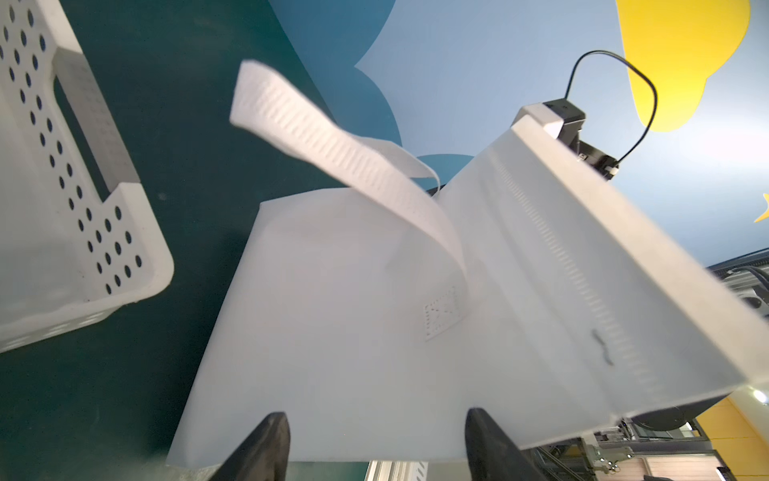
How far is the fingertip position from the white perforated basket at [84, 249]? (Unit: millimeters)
208 millimeters
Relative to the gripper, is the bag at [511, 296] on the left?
no
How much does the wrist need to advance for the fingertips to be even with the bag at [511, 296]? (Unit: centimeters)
3.8 centimeters
